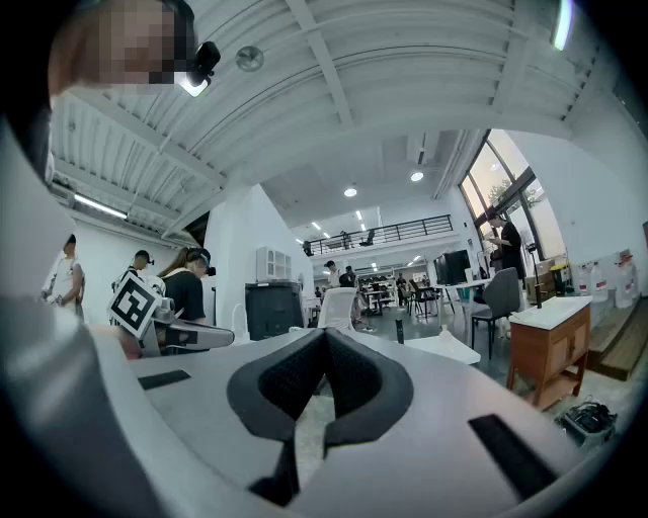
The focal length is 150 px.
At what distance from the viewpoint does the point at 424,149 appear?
4.172 metres

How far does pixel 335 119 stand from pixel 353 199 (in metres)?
6.319

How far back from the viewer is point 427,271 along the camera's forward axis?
683.2 centimetres

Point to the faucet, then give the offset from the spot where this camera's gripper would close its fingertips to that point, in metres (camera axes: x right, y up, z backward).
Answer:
(400, 331), offset (0.487, -0.448, -0.757)

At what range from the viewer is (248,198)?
1877 millimetres

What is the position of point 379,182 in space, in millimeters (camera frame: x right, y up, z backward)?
(2509, 3344, -6599)

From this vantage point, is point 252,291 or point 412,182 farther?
point 412,182

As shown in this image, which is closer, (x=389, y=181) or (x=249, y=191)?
(x=249, y=191)

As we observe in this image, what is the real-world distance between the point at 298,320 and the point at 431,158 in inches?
280.81

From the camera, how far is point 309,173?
615.3 cm

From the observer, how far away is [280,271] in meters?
3.462

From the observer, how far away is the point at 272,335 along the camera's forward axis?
146.5 cm

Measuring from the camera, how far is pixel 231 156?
1624mm

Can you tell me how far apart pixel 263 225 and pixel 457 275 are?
12.886 feet

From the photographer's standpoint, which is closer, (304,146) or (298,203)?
(304,146)

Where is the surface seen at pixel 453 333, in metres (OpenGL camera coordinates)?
(1.967, -1.237, -1.797)

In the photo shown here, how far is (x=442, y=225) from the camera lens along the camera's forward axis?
19.486 ft

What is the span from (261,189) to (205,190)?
5.623 ft
